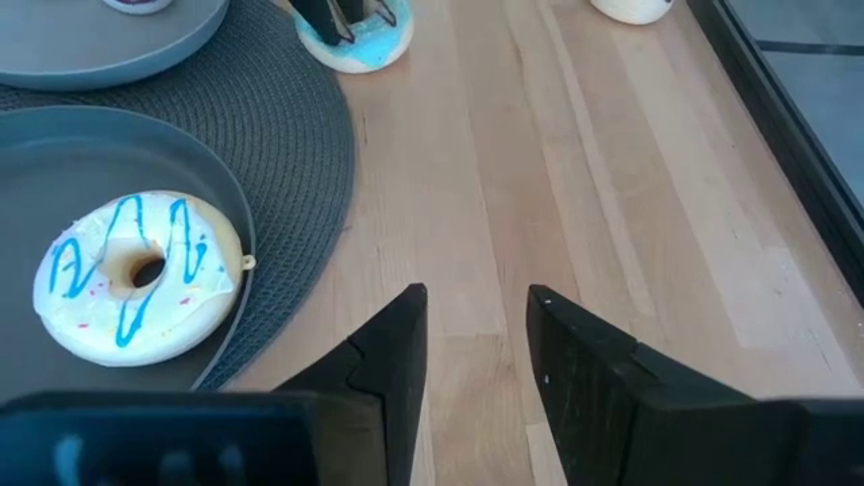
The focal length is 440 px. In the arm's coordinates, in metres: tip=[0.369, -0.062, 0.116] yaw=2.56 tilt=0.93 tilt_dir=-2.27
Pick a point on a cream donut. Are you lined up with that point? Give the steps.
Cream donut: at (124, 324)
Spot straight below the gripper: (416, 413)
Offset right in the image: about -0.125 m
Offset up in the image: about 0.022 m
Image right, in the arm's axes = (cos(yaw), sin(yaw)) = (cos(2.56), sin(2.56)) = (-0.836, 0.549)
Image up, in the arm's axes = (-sin(yaw), cos(yaw)) = (-0.549, -0.836)
Move = offset right * image right + offset up * image up = -0.125 * (-0.836, 0.549) + 0.022 * (-0.549, -0.836) = (0.092, -0.087) m
Goal = tip + move = (0.369, -0.062) + (0.092, -0.087) = (0.461, -0.149) m
Length of the move = sqrt(0.092^2 + (-0.087)^2) = 0.127 m
Lined up (within 0.02 m)? 0.127 >= 0.02, so no
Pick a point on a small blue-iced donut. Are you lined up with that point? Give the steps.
Small blue-iced donut: at (367, 54)
Spot straight below the gripper: (416, 413)
Offset right in the image: about -0.043 m
Offset up in the image: about 0.226 m
Image right, in the arm's axes = (cos(yaw), sin(yaw)) = (cos(2.56), sin(2.56)) = (-0.836, 0.549)
Image up, in the arm's axes = (-sin(yaw), cos(yaw)) = (-0.549, -0.836)
Move = offset right * image right + offset up * image up = -0.043 * (-0.836, 0.549) + 0.226 * (-0.549, -0.836) = (-0.088, -0.213) m
Goal = tip + move = (0.369, -0.062) + (-0.088, -0.213) = (0.281, -0.275) m
Length of the move = sqrt((-0.088)^2 + (-0.213)^2) = 0.230 m
Lined up (within 0.02 m)? 0.230 >= 0.02, so no
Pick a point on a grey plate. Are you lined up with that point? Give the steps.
Grey plate: at (85, 155)
Spot straight below the gripper: (416, 413)
Offset right in the image: about -0.193 m
Offset up in the image: about 0.128 m
Image right, in the arm's axes = (cos(yaw), sin(yaw)) = (cos(2.56), sin(2.56)) = (-0.836, 0.549)
Image up, in the arm's axes = (-sin(yaw), cos(yaw)) = (-0.549, -0.836)
Move = offset right * image right + offset up * image up = -0.193 * (-0.836, 0.549) + 0.128 * (-0.549, -0.836) = (0.091, -0.213) m
Goal = tip + move = (0.369, -0.062) + (0.091, -0.213) = (0.460, -0.275) m
Length of the move = sqrt(0.091^2 + (-0.213)^2) = 0.232 m
Lined up (within 0.02 m)? 0.232 >= 0.02, so no
